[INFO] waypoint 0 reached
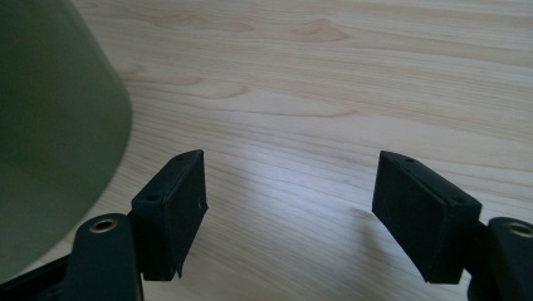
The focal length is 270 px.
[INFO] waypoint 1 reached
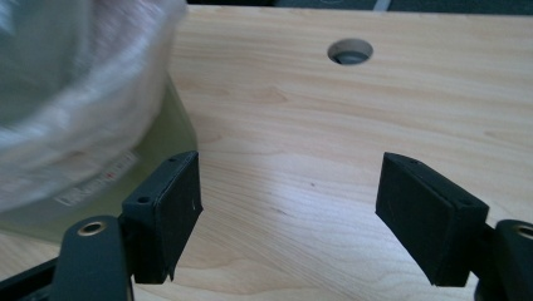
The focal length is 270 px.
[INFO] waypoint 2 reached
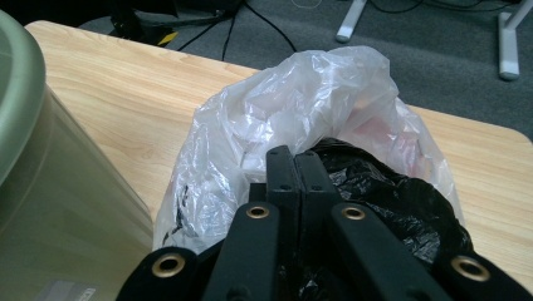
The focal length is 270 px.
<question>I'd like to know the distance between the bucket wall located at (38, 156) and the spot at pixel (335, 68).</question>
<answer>A straight line from the bucket wall located at (38, 156) to the spot at pixel (335, 68) would be 15.1 cm long.</answer>
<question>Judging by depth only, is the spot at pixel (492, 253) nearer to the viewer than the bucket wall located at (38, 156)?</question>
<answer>no</answer>
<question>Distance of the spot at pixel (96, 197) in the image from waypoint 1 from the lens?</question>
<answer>The photo places the spot at pixel (96, 197) in the image from waypoint 1 at a depth of 16.5 cm.</answer>
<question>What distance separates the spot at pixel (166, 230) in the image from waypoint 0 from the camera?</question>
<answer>The range from the camera to the spot at pixel (166, 230) in the image from waypoint 0 is 6.6 cm.</answer>
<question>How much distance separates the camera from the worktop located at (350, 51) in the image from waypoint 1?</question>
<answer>The camera depth at the worktop located at (350, 51) in the image from waypoint 1 is 30.9 cm.</answer>
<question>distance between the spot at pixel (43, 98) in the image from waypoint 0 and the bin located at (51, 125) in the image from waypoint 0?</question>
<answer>The spot at pixel (43, 98) in the image from waypoint 0 and the bin located at (51, 125) in the image from waypoint 0 are 1.2 cm apart.</answer>
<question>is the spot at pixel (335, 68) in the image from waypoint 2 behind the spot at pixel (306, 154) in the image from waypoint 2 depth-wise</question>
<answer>yes</answer>
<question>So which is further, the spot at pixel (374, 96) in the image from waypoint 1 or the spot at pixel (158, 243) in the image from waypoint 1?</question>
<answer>Depth comparison of the spot at pixel (374, 96) in the image from waypoint 1 and the spot at pixel (158, 243) in the image from waypoint 1: the farther is the spot at pixel (374, 96) in the image from waypoint 1.</answer>
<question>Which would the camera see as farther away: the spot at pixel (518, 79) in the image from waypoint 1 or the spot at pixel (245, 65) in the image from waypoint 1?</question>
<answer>When the spot at pixel (518, 79) in the image from waypoint 1 and the spot at pixel (245, 65) in the image from waypoint 1 are compared by camera distance, the farther is the spot at pixel (245, 65) in the image from waypoint 1.</answer>
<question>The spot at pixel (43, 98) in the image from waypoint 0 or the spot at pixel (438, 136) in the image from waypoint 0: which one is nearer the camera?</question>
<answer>Between the spot at pixel (43, 98) in the image from waypoint 0 and the spot at pixel (438, 136) in the image from waypoint 0, the one more in the foreground is the spot at pixel (43, 98) in the image from waypoint 0.</answer>
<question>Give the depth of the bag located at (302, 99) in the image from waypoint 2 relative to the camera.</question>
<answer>By my estimate, the bag located at (302, 99) in the image from waypoint 2 is 12.6 cm from the camera.</answer>
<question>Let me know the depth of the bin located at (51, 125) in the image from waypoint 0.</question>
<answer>In camera coordinates, the bin located at (51, 125) in the image from waypoint 0 has a depth of 11.5 cm.</answer>
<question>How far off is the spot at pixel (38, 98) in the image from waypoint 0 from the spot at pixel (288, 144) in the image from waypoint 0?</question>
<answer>The spot at pixel (38, 98) in the image from waypoint 0 lies at a distance from the spot at pixel (288, 144) in the image from waypoint 0 of about 10.9 cm.</answer>
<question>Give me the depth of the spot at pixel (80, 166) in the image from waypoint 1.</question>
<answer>The camera's distance to the spot at pixel (80, 166) in the image from waypoint 1 comes out to 14.5 cm.</answer>
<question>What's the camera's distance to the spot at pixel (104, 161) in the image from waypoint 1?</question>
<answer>The camera depth at the spot at pixel (104, 161) in the image from waypoint 1 is 15.5 cm.</answer>
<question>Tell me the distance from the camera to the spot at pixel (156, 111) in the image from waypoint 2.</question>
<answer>Relative to the camera, the spot at pixel (156, 111) in the image from waypoint 2 sits at a depth of 36.9 cm.</answer>
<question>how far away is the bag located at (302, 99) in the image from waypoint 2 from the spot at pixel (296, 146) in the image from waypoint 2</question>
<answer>Measured point to point, the spot at pixel (296, 146) in the image from waypoint 2 and the bag located at (302, 99) in the image from waypoint 2 are 2.8 cm apart.</answer>
